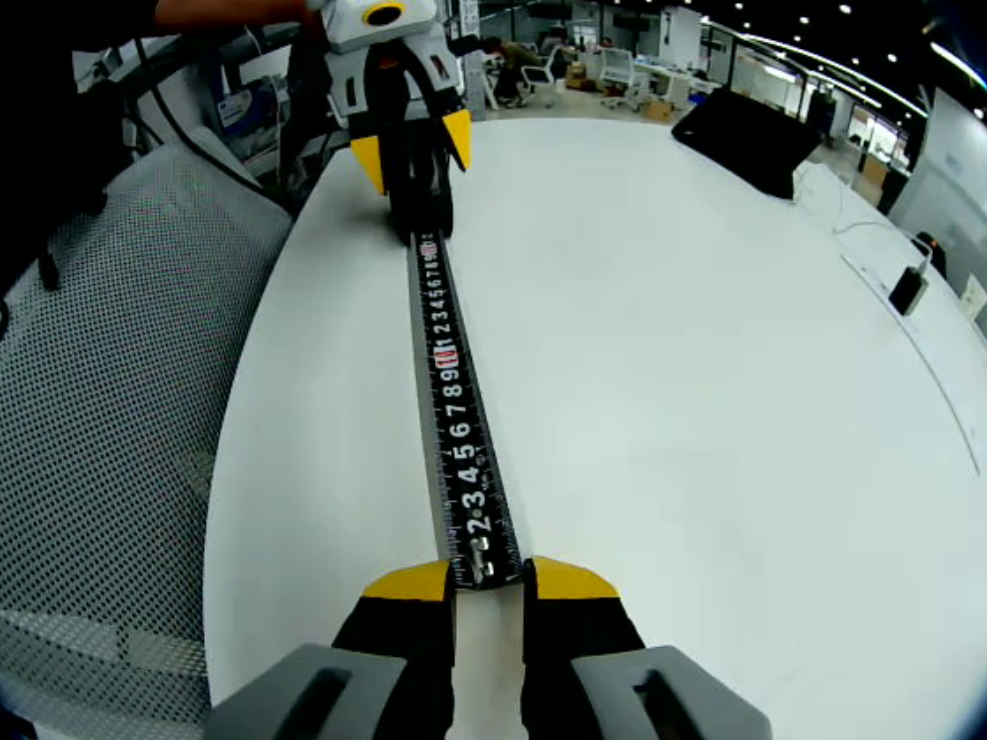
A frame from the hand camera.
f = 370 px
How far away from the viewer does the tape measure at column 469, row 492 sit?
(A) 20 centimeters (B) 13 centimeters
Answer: B
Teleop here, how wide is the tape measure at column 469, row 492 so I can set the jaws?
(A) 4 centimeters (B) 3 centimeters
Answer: B
